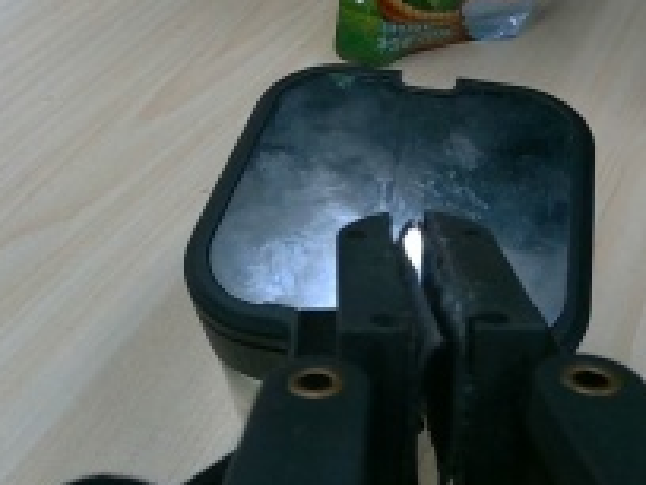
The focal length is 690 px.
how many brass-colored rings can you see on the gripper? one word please two
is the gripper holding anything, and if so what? doesn't look like it
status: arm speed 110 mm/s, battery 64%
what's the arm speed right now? 110 mm/s
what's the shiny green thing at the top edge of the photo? some kind of packet
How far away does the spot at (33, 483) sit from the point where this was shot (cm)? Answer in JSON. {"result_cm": 19.4}
